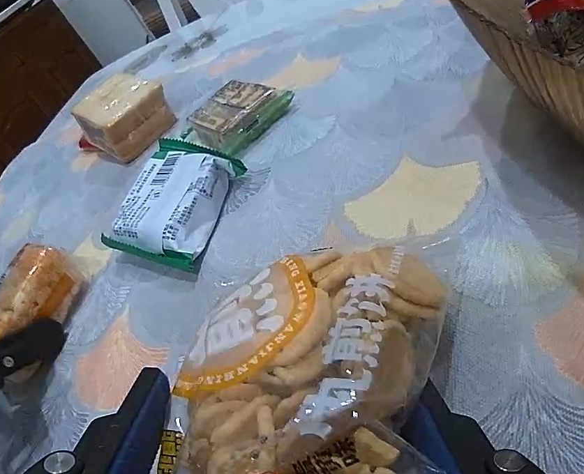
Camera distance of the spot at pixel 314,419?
8.5 cm
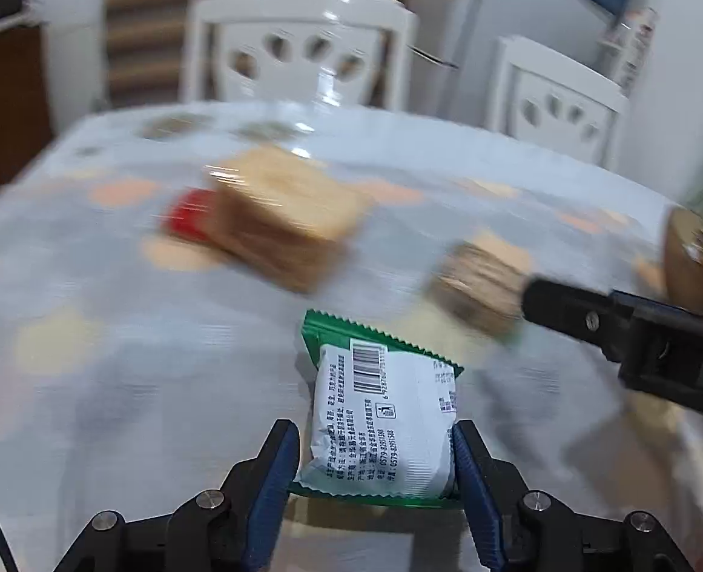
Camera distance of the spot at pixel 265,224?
17.2 cm
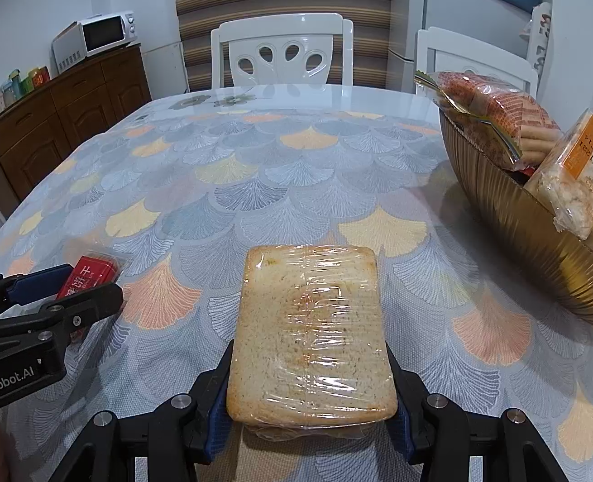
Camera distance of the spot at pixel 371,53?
132.9 cm
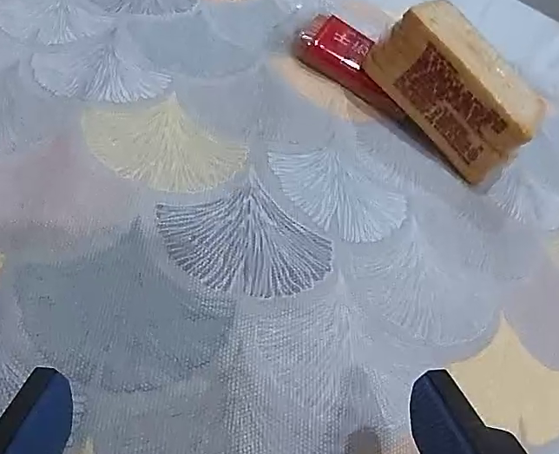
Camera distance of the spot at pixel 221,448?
11.8 cm
